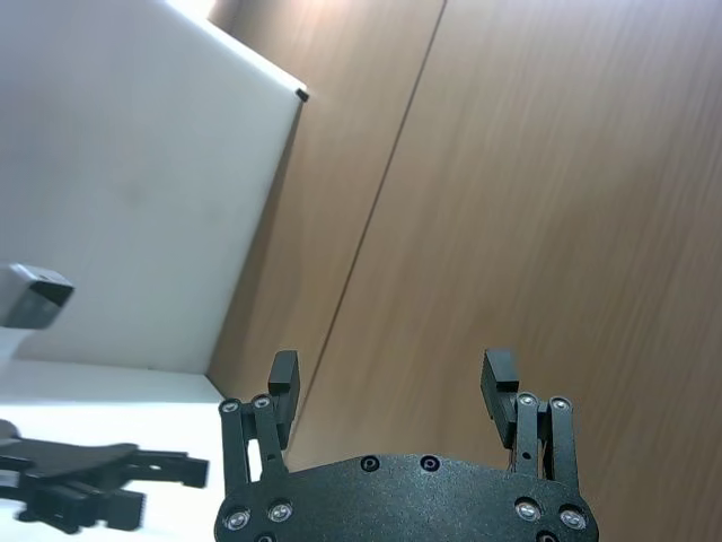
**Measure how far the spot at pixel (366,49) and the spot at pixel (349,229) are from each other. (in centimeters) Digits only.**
37.0

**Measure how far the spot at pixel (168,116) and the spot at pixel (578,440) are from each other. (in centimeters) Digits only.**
83.9

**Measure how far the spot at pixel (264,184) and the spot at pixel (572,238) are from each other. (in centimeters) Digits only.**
70.1

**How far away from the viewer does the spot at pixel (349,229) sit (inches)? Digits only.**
30.1

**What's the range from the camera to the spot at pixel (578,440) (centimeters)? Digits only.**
42.7

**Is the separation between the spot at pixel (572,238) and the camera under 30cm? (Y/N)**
N.

